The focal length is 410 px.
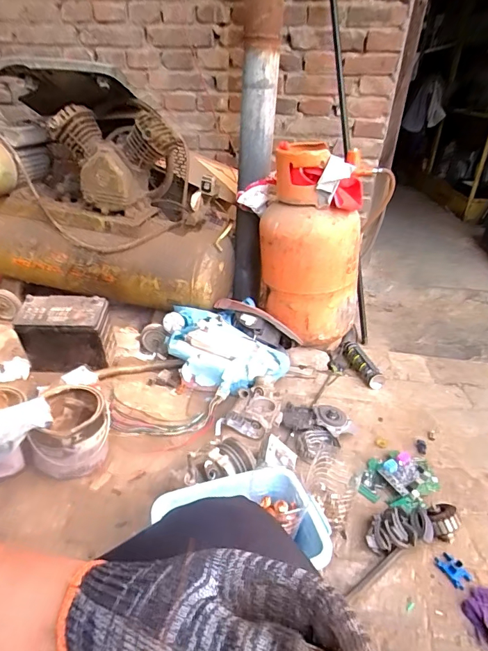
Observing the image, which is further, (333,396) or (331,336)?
(331,336)

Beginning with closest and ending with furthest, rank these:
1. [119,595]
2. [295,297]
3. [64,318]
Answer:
[119,595]
[64,318]
[295,297]

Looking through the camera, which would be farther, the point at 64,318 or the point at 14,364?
the point at 14,364

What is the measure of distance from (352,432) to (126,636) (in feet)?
2.98

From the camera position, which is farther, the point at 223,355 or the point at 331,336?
the point at 331,336

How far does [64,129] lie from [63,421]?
810mm

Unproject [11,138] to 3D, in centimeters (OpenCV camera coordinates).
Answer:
(-70.0, -56.4, 123.7)

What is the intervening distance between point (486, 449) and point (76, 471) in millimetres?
965

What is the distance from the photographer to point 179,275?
1240 mm

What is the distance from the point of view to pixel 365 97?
1.30 m

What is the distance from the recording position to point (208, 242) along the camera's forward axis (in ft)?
4.08

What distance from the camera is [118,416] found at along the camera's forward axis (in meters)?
1.09

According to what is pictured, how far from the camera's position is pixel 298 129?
1.43m

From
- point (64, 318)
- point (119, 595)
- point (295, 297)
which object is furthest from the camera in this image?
point (295, 297)

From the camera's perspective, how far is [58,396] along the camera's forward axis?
37.50 inches

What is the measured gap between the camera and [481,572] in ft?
2.50

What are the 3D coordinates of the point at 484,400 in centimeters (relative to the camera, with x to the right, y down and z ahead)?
(69.2, 21.7, 118.0)

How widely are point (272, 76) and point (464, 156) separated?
151.9cm

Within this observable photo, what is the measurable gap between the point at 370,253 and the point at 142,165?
97.5 cm

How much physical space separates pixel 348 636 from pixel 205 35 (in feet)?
5.10

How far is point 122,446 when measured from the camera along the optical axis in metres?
1.00

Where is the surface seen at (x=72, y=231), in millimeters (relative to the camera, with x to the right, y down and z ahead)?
(-530, -289, 1272)

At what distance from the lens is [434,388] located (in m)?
1.23
